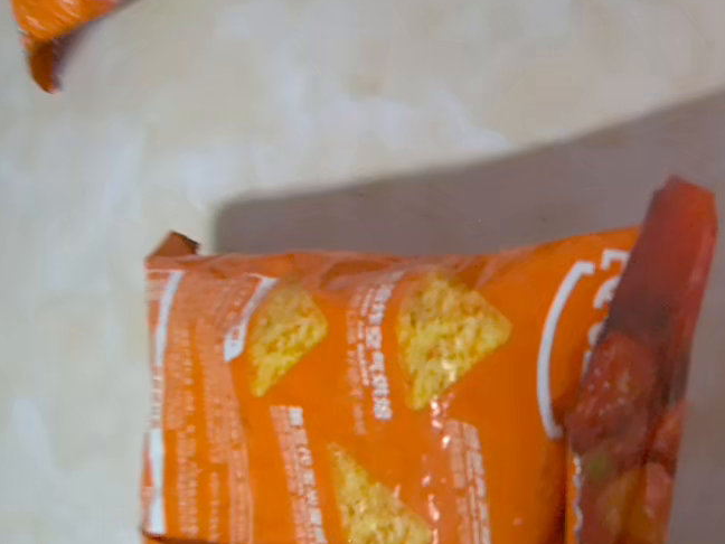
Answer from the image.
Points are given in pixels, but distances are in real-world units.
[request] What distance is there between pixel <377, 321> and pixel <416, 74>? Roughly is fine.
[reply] 72 mm
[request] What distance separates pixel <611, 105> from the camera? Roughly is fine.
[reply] 139 mm
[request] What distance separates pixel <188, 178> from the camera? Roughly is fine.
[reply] 209 mm
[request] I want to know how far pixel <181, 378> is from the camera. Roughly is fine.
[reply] 148 mm
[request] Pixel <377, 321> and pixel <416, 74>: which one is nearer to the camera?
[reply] pixel <377, 321>
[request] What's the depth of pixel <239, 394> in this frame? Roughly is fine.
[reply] 135 mm
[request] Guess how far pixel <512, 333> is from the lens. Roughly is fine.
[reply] 95 mm
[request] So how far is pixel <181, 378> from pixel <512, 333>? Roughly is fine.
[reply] 74 mm
